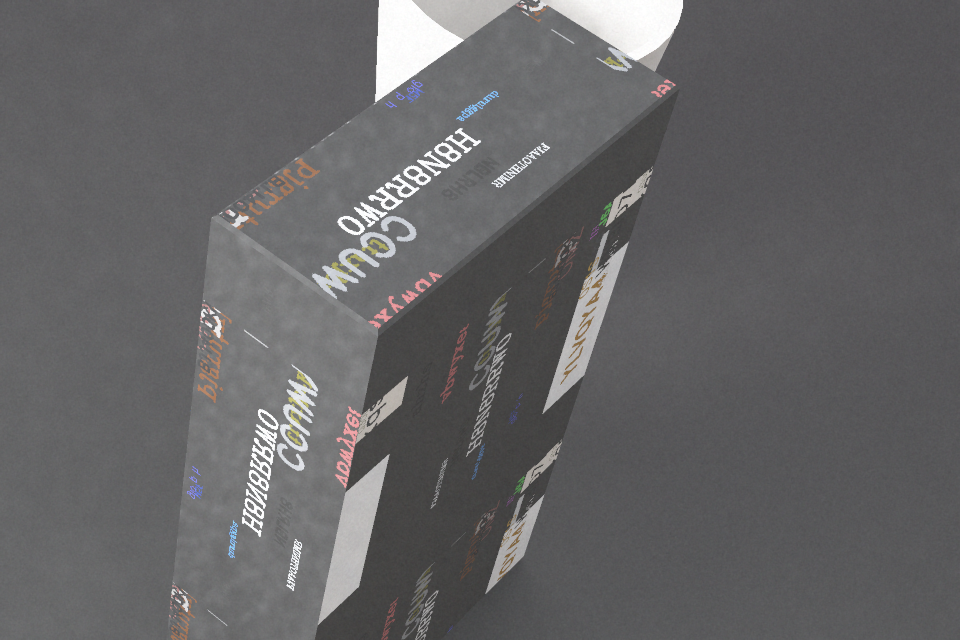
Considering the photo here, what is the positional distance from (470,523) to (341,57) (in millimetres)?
230

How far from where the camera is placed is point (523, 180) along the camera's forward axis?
0.36 meters

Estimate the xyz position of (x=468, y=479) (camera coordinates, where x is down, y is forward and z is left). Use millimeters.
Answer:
(35, 421, 3)

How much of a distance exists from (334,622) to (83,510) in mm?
115

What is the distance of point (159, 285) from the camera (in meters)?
0.55

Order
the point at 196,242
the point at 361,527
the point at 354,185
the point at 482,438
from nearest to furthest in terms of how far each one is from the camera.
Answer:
1. the point at 354,185
2. the point at 361,527
3. the point at 482,438
4. the point at 196,242

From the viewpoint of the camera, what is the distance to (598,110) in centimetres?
37.5

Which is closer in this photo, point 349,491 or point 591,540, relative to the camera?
point 349,491

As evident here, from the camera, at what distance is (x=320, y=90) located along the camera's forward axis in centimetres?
61.3

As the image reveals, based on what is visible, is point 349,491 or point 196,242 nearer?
point 349,491

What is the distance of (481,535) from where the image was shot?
45.7 centimetres

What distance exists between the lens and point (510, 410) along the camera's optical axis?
0.42 meters

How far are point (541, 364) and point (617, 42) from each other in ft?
0.48

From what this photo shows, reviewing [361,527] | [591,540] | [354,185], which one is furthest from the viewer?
[591,540]

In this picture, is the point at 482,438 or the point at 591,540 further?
the point at 591,540

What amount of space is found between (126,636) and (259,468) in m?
0.11

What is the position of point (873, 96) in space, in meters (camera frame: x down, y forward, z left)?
(-0.077, 0.662, -0.135)

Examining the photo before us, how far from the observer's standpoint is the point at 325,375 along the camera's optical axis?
1.124 ft

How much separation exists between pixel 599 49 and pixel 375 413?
0.09m

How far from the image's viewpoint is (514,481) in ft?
1.49

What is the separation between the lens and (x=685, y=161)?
0.62 m

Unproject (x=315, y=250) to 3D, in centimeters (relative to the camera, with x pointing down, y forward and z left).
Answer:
(-1.2, 33.7, 2.9)

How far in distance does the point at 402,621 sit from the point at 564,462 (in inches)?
3.92
